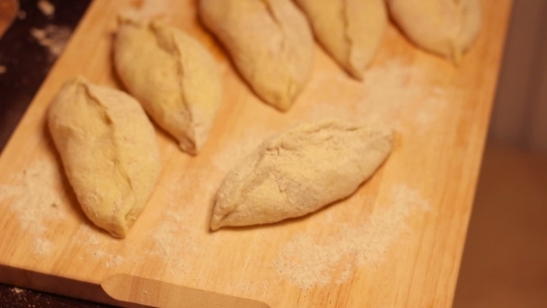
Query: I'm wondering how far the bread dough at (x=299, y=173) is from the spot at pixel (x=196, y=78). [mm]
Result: 106
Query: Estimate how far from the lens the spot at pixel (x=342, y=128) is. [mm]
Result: 576
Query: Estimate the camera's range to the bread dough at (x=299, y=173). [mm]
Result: 555
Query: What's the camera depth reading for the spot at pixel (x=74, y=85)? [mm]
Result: 604
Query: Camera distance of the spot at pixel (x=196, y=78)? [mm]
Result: 606
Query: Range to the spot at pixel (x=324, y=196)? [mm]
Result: 559
